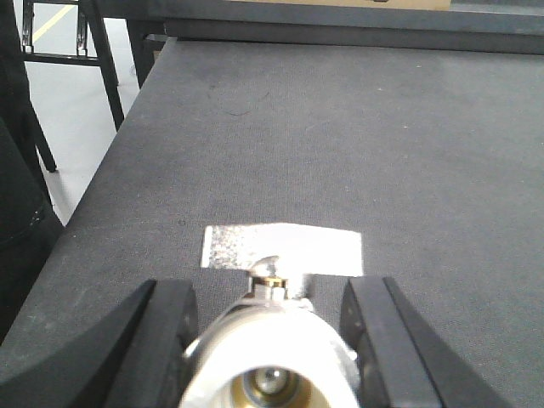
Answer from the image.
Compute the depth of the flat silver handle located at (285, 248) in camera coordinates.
0.121 metres
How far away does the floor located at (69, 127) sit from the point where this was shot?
1.990 metres
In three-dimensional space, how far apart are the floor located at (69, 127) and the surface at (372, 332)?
2.140 metres
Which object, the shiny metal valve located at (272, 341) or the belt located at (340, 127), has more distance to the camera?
the belt
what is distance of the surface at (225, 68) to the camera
0.786 metres
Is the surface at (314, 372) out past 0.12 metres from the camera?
no
